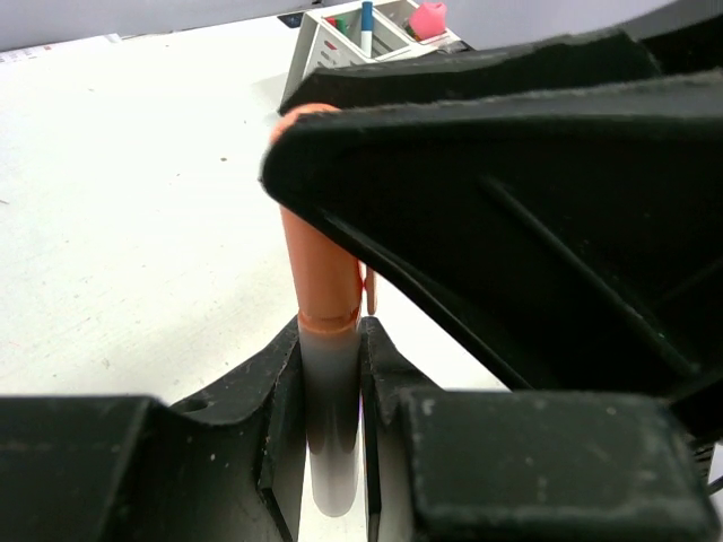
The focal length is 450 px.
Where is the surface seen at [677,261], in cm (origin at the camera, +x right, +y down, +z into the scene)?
(5.3, -0.2, 7.2)

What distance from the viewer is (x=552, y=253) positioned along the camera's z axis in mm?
73

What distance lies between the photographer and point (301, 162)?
0.069 meters

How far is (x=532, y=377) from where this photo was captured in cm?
8.4

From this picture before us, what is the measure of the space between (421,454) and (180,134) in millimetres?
524

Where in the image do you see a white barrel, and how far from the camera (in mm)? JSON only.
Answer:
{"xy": [331, 390], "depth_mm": 115}

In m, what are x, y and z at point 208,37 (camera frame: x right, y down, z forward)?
(-0.199, -0.327, 0.605)

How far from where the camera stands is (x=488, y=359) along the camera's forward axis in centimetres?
8.3

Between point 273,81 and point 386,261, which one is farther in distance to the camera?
point 273,81

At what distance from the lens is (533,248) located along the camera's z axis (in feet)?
0.241

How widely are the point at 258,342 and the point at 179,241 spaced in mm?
125

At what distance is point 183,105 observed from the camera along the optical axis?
0.515 metres

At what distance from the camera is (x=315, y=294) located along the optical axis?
9.6 cm

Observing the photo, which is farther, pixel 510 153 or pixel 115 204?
pixel 115 204

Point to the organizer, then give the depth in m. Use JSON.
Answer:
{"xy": [339, 40], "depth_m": 0.464}

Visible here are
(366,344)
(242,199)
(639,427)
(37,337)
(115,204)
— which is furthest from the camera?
(242,199)

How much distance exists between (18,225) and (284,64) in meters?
0.407

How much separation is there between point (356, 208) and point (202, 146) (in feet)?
1.539

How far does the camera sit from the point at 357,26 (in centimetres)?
51.3
